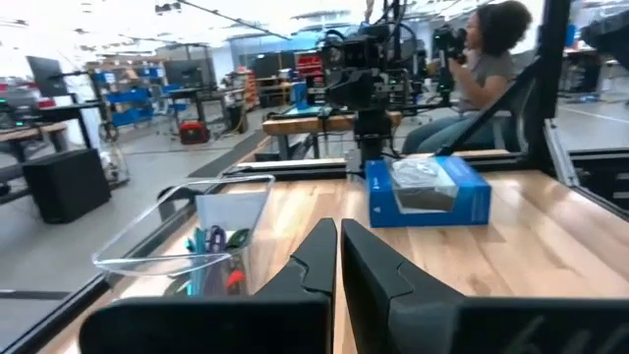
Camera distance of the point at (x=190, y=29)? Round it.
~458cm
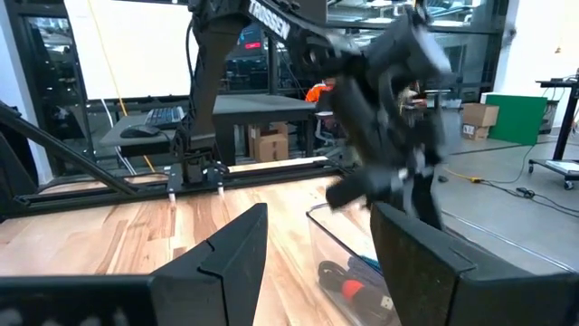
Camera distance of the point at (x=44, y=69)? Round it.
~286cm
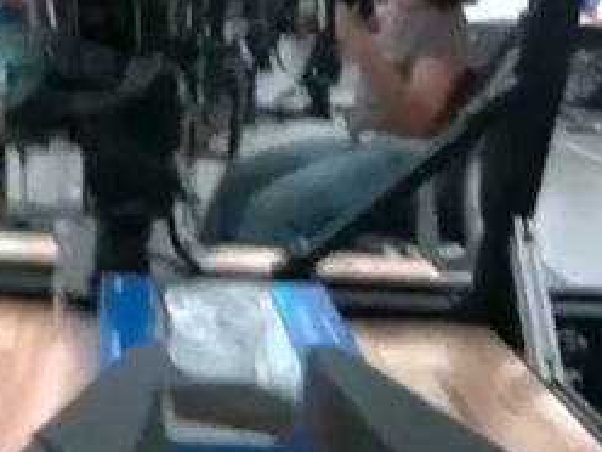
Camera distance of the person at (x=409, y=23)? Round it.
~166cm
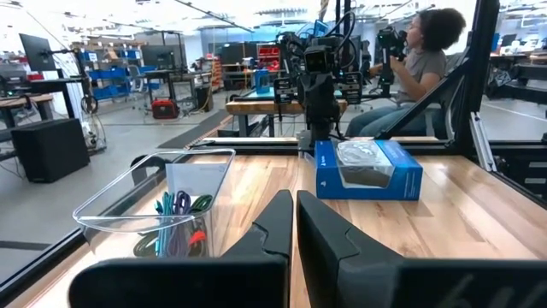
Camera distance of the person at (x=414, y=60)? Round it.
~150cm
